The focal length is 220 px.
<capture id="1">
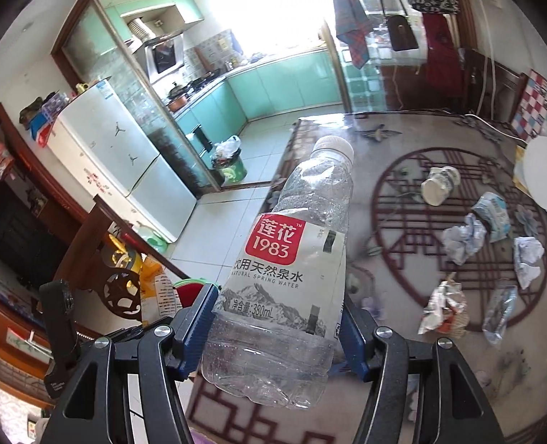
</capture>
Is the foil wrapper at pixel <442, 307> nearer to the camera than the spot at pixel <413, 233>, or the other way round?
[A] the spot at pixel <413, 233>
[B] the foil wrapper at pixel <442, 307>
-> [B]
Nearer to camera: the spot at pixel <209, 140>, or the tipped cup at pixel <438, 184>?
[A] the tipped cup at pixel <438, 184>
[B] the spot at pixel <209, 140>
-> [A]
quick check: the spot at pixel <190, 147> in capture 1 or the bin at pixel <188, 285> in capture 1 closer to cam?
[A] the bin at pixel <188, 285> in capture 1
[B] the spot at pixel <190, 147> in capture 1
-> [A]
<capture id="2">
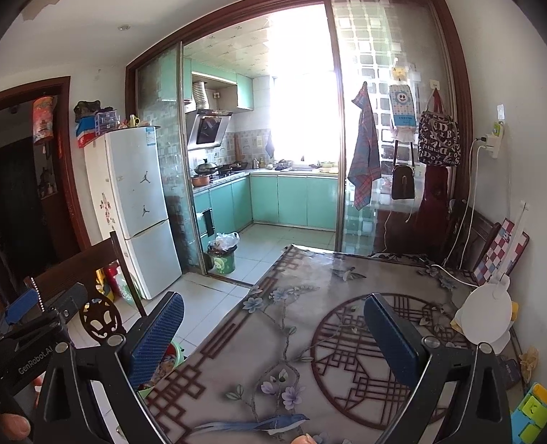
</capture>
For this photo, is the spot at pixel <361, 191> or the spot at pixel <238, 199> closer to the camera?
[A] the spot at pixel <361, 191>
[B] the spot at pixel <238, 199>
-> [A]
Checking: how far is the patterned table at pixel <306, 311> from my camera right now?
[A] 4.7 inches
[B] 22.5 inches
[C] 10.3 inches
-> [B]
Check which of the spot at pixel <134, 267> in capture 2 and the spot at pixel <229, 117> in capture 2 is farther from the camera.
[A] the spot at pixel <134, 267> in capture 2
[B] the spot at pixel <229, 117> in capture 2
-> [B]
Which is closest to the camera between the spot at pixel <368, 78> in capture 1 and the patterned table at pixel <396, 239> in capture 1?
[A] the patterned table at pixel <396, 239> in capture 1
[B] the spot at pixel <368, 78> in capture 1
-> [A]
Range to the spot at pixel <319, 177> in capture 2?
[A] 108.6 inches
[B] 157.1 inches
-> [A]
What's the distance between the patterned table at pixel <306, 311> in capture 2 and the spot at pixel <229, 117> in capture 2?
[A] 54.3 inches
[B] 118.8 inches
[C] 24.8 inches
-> [B]
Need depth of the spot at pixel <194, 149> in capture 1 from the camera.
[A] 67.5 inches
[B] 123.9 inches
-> [A]
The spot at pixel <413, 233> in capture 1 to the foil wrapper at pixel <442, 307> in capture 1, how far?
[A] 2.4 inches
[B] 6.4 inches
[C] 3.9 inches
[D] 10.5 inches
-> [B]
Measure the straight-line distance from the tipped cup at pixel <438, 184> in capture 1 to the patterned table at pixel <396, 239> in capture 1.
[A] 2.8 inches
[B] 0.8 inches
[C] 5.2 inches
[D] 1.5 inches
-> [C]
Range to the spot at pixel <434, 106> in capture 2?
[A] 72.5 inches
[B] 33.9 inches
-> [B]
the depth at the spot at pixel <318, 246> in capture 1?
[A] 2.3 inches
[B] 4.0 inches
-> [B]
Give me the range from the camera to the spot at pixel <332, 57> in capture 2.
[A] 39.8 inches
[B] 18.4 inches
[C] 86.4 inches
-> [A]
